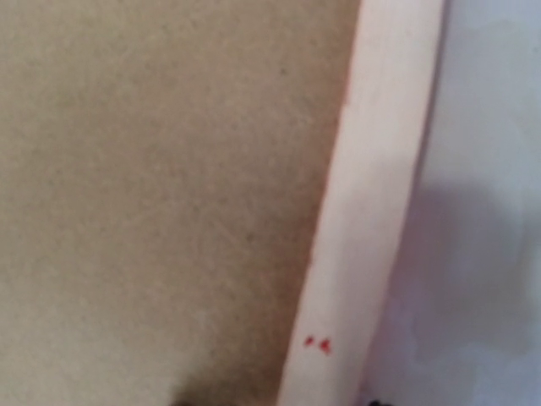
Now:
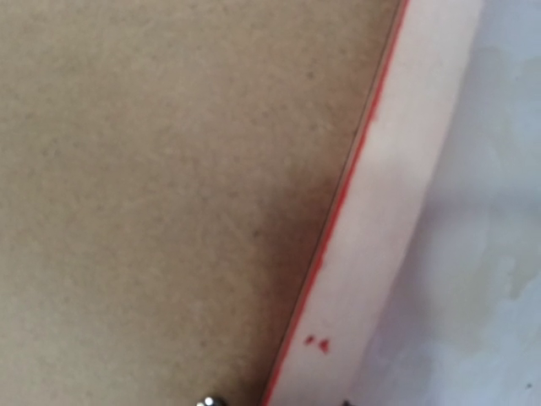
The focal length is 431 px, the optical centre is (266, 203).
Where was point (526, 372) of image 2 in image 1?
out of view
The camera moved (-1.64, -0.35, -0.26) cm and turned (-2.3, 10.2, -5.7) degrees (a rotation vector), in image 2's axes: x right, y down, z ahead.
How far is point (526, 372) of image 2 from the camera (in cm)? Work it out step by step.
In image 1: out of view, so can't triangulate
Depth by eye ≈ 10.2 cm
